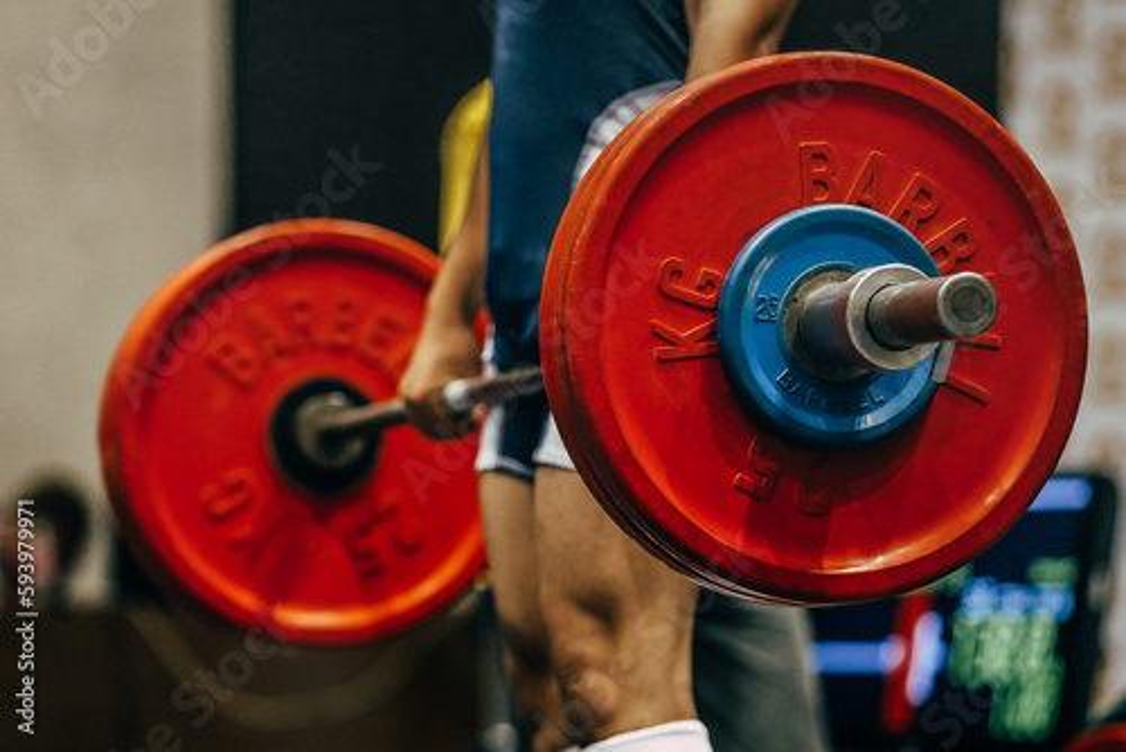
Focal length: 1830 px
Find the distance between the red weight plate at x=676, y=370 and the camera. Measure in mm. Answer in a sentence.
Looking through the camera, the red weight plate at x=676, y=370 is about 1496 mm away.
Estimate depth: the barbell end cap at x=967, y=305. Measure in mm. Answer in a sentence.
The distance from the camera to the barbell end cap at x=967, y=305 is 1383 mm.
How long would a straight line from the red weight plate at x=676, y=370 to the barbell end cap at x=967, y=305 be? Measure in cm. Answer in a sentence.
As the crow flies, the red weight plate at x=676, y=370 to the barbell end cap at x=967, y=305 is 24.5 cm.
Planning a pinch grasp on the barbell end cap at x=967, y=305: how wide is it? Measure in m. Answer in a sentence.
From the image, the width of the barbell end cap at x=967, y=305 is estimated at 0.050 m.
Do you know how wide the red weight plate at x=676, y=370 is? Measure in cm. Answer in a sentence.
The estimated width of the red weight plate at x=676, y=370 is 44.9 cm.
